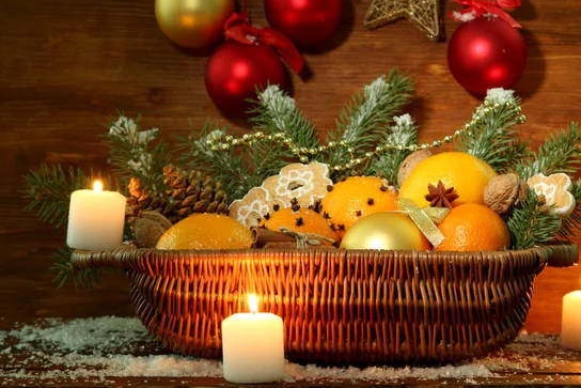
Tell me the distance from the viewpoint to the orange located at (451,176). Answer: 94.3 centimetres
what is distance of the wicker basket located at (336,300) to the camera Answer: 87.2 centimetres
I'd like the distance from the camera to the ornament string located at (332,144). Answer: 107.1 centimetres
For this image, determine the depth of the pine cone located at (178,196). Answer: 99.3 centimetres
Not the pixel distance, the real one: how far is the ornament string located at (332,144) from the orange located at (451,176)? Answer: 16.0 centimetres
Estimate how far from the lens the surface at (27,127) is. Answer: 114.8 centimetres
